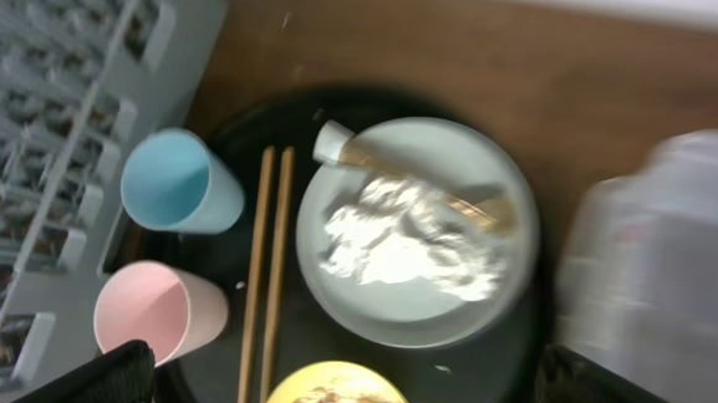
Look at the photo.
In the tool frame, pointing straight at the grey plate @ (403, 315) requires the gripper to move down.
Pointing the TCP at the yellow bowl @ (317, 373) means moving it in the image down.
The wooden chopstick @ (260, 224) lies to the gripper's left.
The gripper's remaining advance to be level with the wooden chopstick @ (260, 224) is 265 mm.
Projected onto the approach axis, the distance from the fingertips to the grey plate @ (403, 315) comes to 201 mm.
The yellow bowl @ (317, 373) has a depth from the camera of 326 mm.
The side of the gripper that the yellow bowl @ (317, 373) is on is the left.
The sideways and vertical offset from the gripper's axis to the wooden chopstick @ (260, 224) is 79 mm left and 92 mm down.
